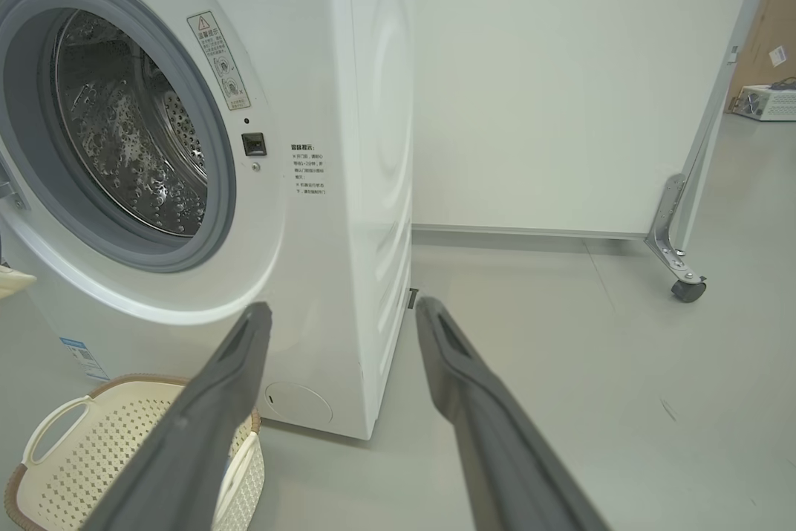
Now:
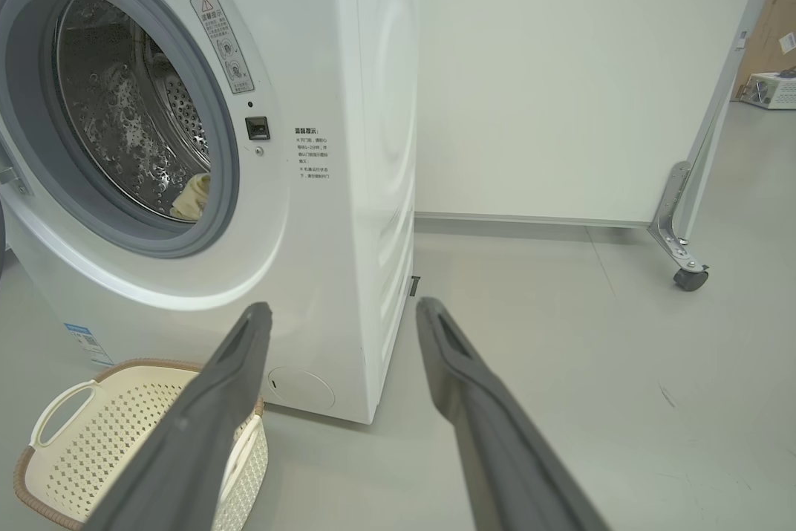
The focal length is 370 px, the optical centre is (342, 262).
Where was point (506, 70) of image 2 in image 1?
[501, 85]
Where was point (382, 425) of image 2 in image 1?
[381, 440]
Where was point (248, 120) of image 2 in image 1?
[244, 136]
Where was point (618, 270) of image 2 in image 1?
[616, 282]
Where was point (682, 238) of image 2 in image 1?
[678, 249]
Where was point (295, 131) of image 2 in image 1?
[292, 147]
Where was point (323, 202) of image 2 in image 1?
[319, 217]
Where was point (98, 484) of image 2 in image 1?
[91, 502]
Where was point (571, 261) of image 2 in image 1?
[569, 272]
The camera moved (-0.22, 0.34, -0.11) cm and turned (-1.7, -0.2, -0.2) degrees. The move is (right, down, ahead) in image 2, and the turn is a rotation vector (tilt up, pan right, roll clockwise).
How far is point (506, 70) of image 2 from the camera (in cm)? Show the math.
Match in image 1: (501, 85)
Lens distortion: small
Corrected for the turn = (501, 85) rotated by (1.7, 0.2, 0.2) degrees = (506, 72)
Parallax in y = 72 - 70 = 2 px, too small to triangulate
Depth ~ 80.4 cm
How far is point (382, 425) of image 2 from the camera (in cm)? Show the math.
Match in image 1: (381, 440)
Lens distortion: small
Corrected for the turn = (381, 440) rotated by (1.7, 0.2, 0.2) degrees = (381, 427)
Parallax in y = 427 - 425 = 2 px, too small to triangulate
Depth ~ 59.5 cm
